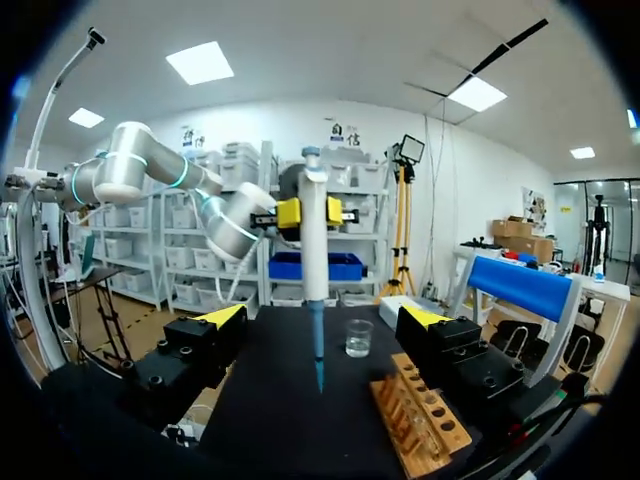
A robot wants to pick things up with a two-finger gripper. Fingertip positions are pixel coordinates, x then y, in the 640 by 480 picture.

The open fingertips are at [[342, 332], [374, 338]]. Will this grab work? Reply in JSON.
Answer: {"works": true}

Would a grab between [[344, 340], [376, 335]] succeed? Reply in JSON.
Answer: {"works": true}

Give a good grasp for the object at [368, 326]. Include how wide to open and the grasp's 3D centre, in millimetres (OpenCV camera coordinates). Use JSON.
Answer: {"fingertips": [[341, 334], [375, 337]], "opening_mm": 84, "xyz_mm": [84, 253, 475]}

